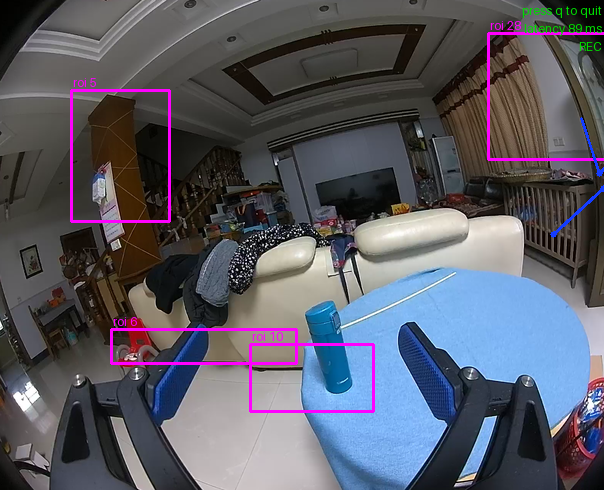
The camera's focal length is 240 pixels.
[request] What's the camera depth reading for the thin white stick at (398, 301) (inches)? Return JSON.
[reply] {"result_in": 31}
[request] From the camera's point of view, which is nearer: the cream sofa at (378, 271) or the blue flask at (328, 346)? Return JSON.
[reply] {"result": "blue flask"}
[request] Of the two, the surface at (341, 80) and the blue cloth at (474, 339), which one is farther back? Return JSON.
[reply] {"result": "surface at (341, 80)"}
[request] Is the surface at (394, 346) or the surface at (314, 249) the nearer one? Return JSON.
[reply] {"result": "surface at (394, 346)"}
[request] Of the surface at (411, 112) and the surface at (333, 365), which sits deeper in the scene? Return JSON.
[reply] {"result": "surface at (411, 112)"}
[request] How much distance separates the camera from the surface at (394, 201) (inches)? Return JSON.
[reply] {"result_in": 180}
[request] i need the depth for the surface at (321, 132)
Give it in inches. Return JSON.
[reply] {"result_in": 179}
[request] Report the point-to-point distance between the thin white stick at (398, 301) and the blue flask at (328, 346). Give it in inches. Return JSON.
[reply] {"result_in": 18}
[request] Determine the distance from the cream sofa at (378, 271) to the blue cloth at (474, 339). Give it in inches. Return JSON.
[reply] {"result_in": 22}
